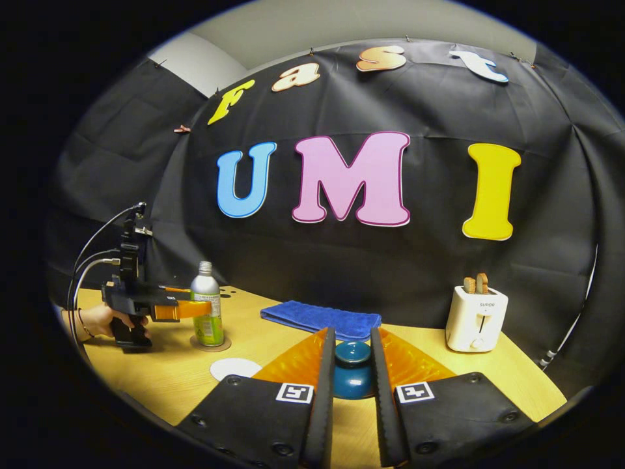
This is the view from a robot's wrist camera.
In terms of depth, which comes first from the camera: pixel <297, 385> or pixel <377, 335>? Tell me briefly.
That would be pixel <297, 385>.
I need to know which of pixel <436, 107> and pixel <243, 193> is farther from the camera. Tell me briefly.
Pixel <243, 193>.
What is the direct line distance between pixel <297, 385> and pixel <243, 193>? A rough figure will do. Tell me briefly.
Close to 878 mm.
